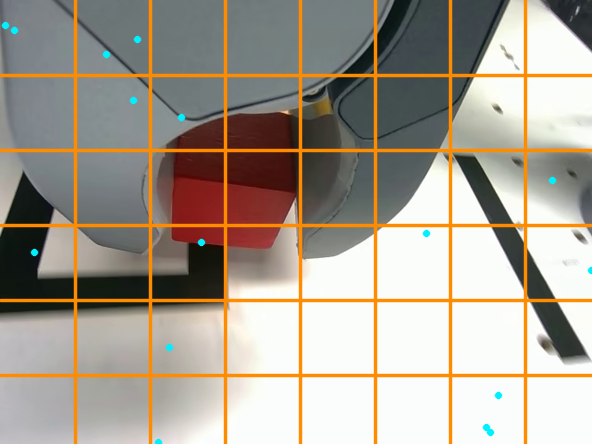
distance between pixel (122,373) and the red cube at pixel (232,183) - 9.0 cm
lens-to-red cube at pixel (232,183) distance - 11.2 cm
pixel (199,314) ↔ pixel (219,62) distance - 12.7 cm
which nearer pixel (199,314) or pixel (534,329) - pixel (199,314)
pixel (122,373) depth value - 13.9 cm
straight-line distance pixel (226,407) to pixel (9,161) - 15.9 cm
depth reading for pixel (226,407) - 14.1 cm
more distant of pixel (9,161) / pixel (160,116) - pixel (9,161)
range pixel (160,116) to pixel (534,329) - 21.8 cm
